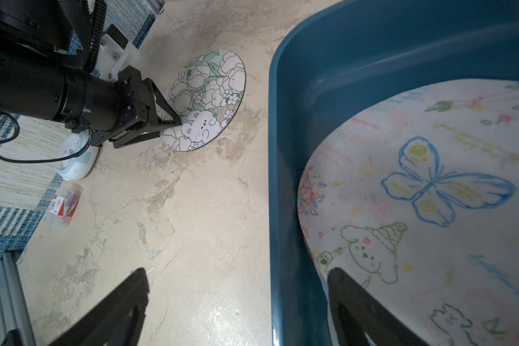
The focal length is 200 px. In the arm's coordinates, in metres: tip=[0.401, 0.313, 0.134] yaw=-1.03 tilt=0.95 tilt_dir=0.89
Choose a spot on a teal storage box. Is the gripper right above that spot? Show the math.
Teal storage box: pixel (294, 89)
Spot straight below the gripper: (267, 276)
Offset right in the image ≈ 0.029 m
Offset up in the image ≈ 0.171 m
Image right, in the arm's axes = (cos(yaw), sin(yaw)) = (cos(-1.03), sin(-1.03)) = (0.515, -0.857)
Image up, in the arm's axes = (-sin(yaw), cos(yaw)) = (0.857, 0.515)
Move = offset right · image right + offset up · image up = 0.029 · (0.515, -0.857) + 0.171 · (0.857, 0.515) = (0.161, 0.063) m
New position = tip + move = (0.401, 0.313) + (0.161, 0.063) = (0.562, 0.376) m
Length of the move = √(0.161² + 0.063²) = 0.173 m
Lined up (within 0.02 m)? 0.173 ≥ 0.02, so no
